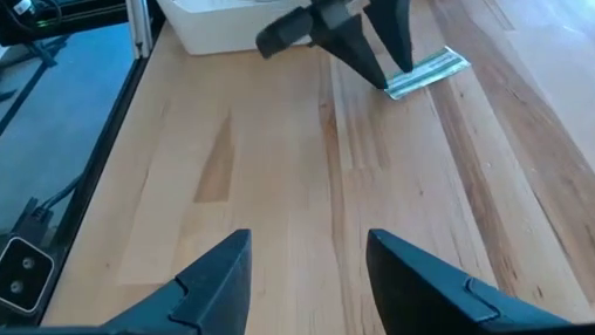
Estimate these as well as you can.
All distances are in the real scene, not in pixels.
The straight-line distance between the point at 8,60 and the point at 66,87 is 77 centimetres.
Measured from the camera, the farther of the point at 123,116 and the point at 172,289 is the point at 123,116.
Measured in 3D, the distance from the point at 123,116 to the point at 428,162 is 32 centimetres.
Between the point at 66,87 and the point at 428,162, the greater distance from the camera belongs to the point at 66,87.
